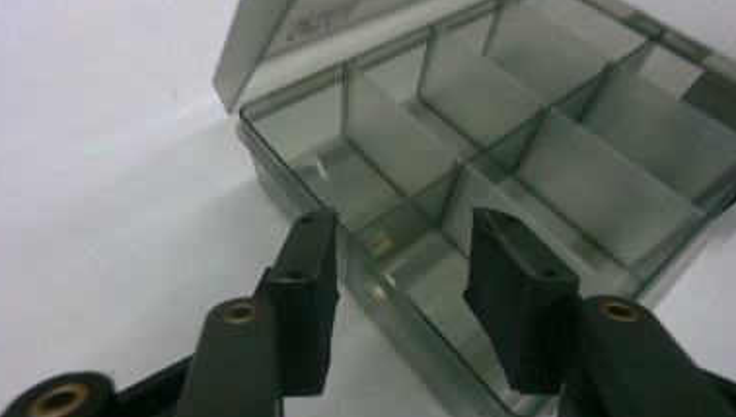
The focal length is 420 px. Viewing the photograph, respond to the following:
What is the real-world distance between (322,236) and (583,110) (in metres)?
0.163

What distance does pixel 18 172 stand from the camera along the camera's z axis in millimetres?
177

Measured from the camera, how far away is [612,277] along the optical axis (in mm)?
169

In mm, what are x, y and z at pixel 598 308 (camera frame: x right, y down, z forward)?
(37, 16, 68)

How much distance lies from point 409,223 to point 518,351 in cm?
7.7

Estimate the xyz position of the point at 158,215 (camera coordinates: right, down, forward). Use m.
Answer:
(-0.084, 0.003, 0.171)

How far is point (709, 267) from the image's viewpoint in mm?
176

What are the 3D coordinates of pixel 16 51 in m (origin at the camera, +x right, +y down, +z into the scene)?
(-0.182, -0.081, 0.219)

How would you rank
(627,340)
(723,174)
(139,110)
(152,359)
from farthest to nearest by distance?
(139,110), (723,174), (152,359), (627,340)

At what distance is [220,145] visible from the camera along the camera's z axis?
0.194 m

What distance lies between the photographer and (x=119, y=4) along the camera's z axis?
0.251 m

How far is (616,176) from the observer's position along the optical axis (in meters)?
0.155

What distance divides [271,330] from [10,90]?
8.72 inches

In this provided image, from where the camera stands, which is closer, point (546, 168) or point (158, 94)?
point (546, 168)

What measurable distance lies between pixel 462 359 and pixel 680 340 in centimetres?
10.7

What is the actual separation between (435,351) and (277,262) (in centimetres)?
5.6

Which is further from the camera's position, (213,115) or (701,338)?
(213,115)

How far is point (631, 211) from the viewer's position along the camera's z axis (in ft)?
0.515

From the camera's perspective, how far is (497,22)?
21.4cm

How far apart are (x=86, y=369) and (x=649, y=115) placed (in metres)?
0.236

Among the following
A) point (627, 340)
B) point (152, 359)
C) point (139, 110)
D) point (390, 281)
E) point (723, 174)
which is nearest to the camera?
point (627, 340)

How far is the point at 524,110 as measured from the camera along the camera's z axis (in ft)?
0.562

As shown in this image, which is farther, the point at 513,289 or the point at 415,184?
the point at 415,184
